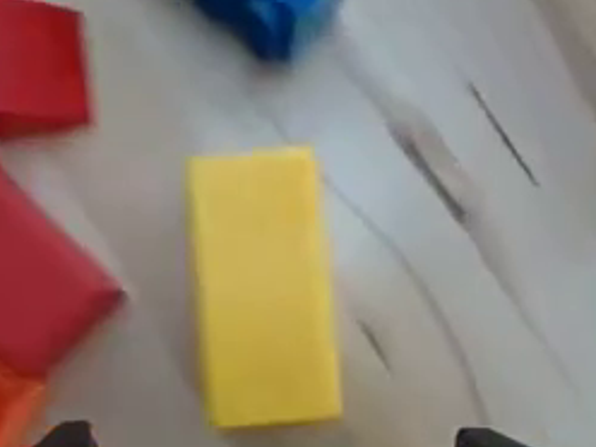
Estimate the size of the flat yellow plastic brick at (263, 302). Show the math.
Real size: about 6.1 cm
Endpoints: (252, 152), (273, 425)
Apparent size = sqrt((273 - 252)^2 + (425 - 152)^2) = 274 px
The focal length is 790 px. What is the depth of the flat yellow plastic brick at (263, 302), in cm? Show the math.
Distance from the camera = focal length * real size / apparent size = 790 * 6.1 / 274 = 17.6 cm
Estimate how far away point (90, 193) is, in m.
0.206
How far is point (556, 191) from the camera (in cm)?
20.0
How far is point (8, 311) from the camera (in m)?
0.176
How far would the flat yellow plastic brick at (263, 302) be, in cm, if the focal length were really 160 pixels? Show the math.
Distance from the camera = focal length * real size / apparent size = 160 * 6.1 / 274 = 3.6 cm
